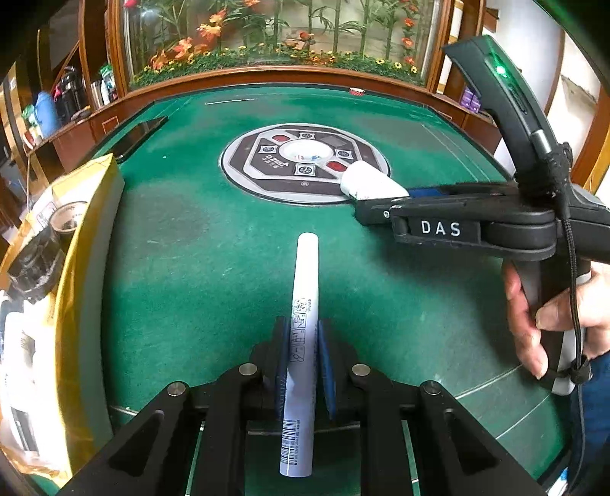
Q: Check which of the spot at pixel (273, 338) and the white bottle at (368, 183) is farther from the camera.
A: The white bottle at (368, 183).
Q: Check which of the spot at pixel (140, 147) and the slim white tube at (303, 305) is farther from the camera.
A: The spot at pixel (140, 147).
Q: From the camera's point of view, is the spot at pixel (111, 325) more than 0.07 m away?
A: Yes.
